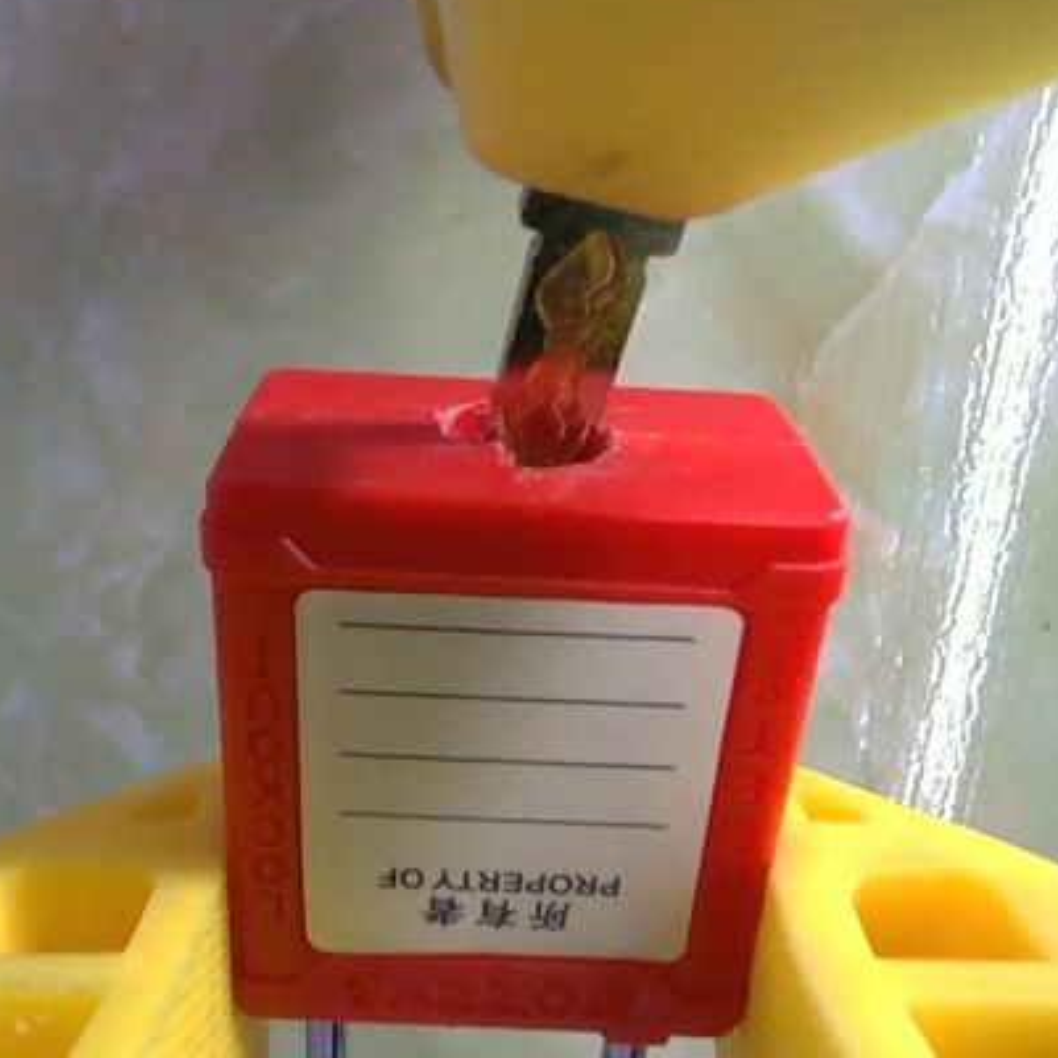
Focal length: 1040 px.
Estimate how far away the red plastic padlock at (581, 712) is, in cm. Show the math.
True size ≈ 3.6 cm
Edges: (219, 693), (801, 725)
Size in the image = sqrt((801 - 219)^2 + (725 - 693)^2) = 583 px
Depth = focal length * true size / size in the image = 1040 * 3.6 / 583 = 6.4 cm
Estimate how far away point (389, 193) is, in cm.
19.6
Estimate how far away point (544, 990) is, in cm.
7.3
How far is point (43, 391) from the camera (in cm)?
20.1
